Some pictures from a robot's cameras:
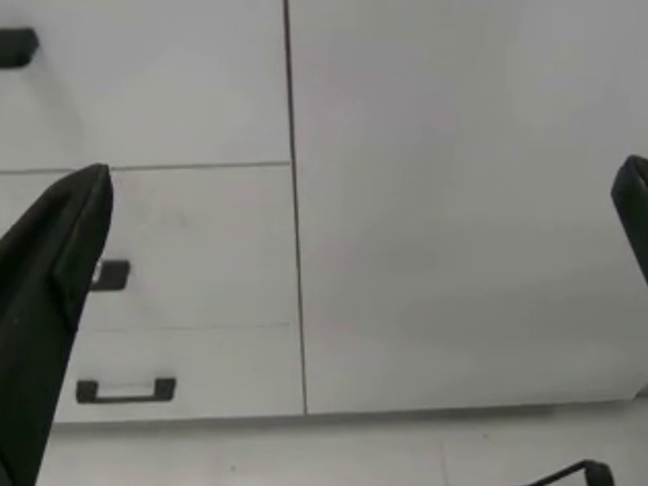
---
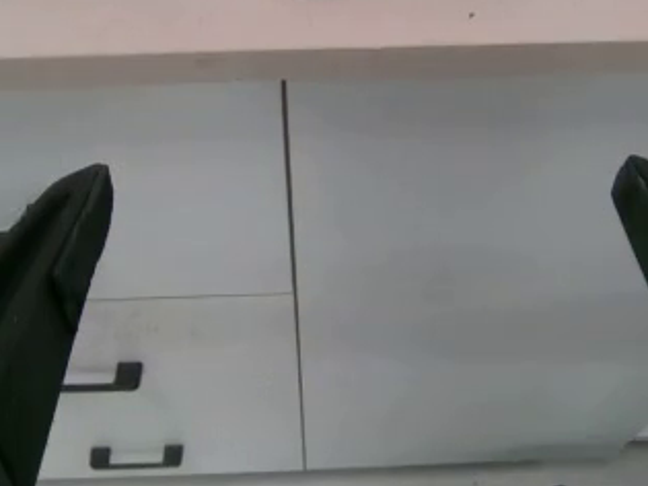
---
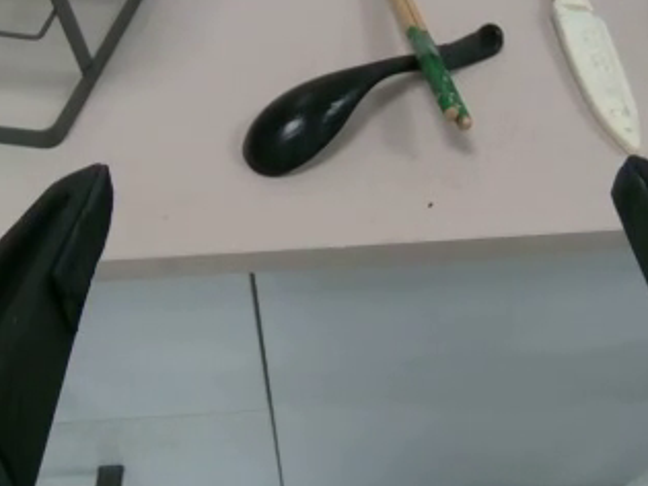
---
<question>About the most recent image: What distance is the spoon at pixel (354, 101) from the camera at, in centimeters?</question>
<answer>30.9</answer>
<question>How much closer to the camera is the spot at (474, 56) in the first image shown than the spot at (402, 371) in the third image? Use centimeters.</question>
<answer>7.0</answer>
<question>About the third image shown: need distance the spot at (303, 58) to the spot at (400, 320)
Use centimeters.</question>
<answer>15.3</answer>
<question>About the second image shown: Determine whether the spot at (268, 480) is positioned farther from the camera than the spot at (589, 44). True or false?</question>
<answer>True</answer>
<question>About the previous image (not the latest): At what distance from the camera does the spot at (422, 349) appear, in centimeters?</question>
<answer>55.3</answer>
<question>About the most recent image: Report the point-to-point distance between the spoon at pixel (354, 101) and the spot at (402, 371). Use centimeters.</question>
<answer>19.9</answer>
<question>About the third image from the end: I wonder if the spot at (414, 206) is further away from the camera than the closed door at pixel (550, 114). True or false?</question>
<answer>True</answer>
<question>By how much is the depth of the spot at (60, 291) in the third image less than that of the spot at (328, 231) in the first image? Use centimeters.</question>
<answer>39.1</answer>
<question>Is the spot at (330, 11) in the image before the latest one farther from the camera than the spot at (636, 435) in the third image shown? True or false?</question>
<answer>False</answer>
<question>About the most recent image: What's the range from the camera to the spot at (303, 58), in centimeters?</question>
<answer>36.0</answer>
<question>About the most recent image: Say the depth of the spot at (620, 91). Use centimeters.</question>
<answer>33.6</answer>
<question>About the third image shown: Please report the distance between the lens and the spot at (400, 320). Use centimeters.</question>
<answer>37.2</answer>
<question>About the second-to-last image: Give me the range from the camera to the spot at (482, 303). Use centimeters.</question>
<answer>49.6</answer>
